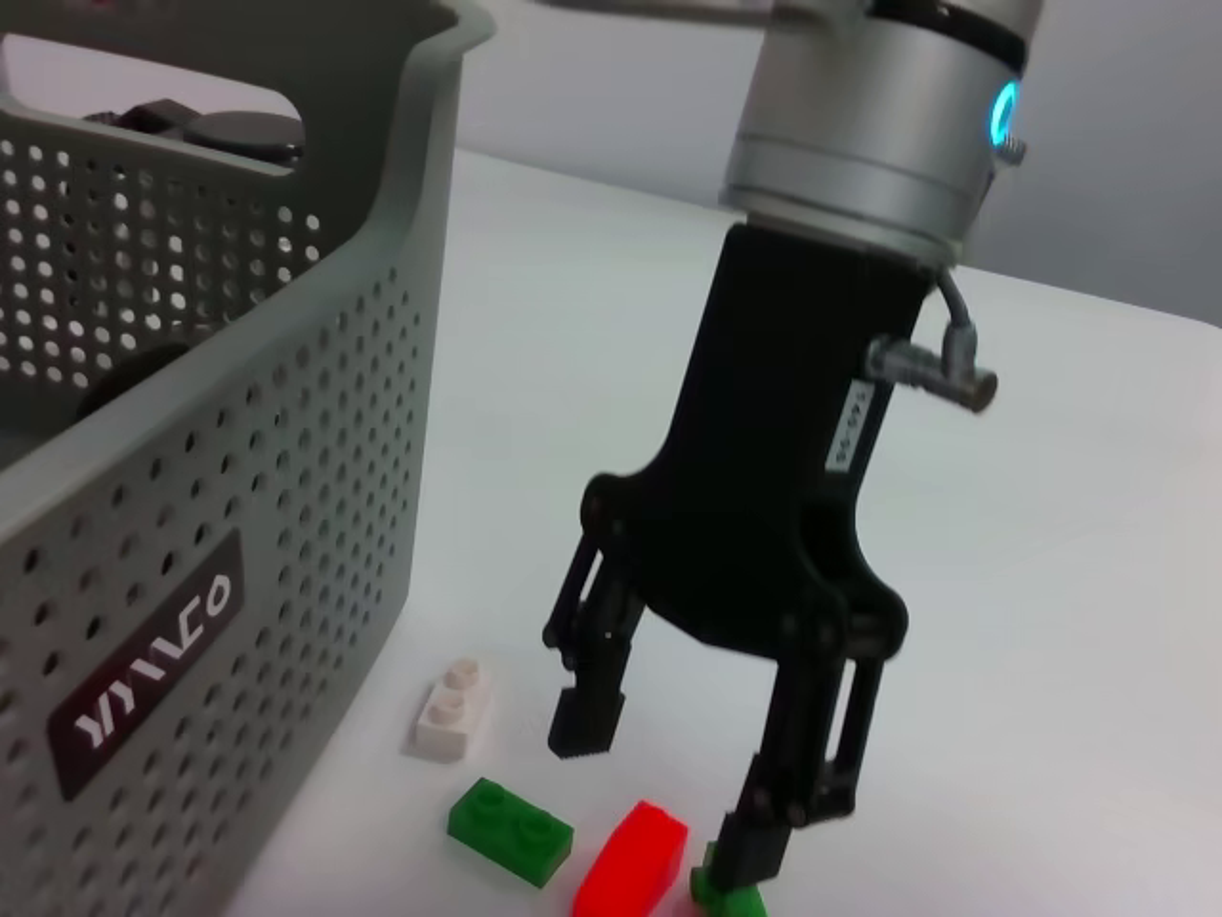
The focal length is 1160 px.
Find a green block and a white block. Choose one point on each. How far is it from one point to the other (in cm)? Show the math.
Green block: at (493, 822), depth ≈ 31.4 cm
White block: at (443, 734), depth ≈ 34.0 cm
Difference across the image ≈ 2.4 cm
Depth difference = 34.0 − 31.4 = 2.6 cm
Total distance = √(difference across the image² + depth difference²) = √(2.4² + 2.6²) = 3.5 cm
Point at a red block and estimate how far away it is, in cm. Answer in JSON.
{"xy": [638, 864], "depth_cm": 29.9}
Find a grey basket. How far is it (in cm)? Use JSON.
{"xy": [264, 453], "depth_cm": 23.8}
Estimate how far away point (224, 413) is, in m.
0.217
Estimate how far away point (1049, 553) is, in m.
0.481
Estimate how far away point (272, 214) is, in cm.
37.0
